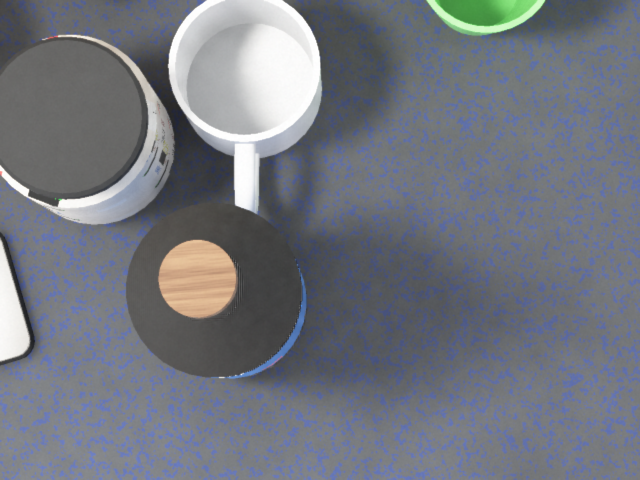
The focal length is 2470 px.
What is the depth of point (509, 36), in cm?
126.2
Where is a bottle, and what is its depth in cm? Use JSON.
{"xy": [216, 292], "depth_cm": 95.4}
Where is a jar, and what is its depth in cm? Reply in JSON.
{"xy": [82, 130], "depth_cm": 111.6}
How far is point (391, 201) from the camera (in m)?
1.26
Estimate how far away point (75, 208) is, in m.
1.14
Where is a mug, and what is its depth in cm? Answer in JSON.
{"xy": [246, 82], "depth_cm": 125.8}
